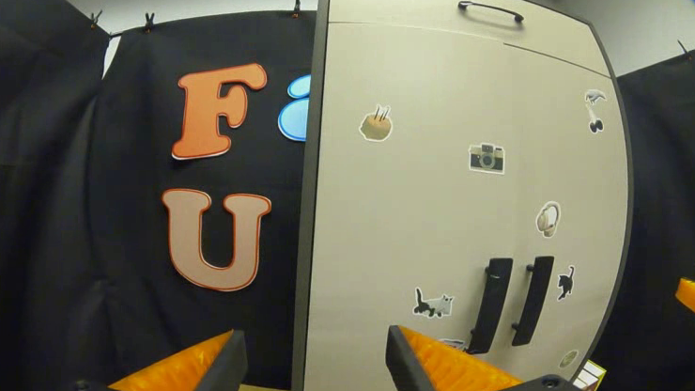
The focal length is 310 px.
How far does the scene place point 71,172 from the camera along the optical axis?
1.965 ft

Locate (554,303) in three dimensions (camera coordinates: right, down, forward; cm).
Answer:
(32.4, 18.3, 35.4)

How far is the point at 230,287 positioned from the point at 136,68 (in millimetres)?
876

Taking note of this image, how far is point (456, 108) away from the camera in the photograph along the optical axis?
36.0 cm

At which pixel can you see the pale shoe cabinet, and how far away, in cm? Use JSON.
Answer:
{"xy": [457, 230], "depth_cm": 35.1}

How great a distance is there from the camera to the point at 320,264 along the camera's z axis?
34.7 cm

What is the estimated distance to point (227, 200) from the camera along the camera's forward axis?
74.9cm

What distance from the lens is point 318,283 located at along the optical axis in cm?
34.6

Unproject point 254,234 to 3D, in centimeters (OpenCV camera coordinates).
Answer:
(-24.5, 11.8, 75.8)

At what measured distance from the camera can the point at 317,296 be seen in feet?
1.134

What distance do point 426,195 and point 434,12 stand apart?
1.095ft

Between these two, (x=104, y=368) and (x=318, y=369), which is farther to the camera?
(x=104, y=368)

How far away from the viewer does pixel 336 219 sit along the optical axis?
349 mm

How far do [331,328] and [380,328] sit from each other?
0.063 m

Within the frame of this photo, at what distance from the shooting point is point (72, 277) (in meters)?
0.556

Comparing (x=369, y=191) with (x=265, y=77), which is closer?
(x=369, y=191)

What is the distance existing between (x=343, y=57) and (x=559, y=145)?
0.344m
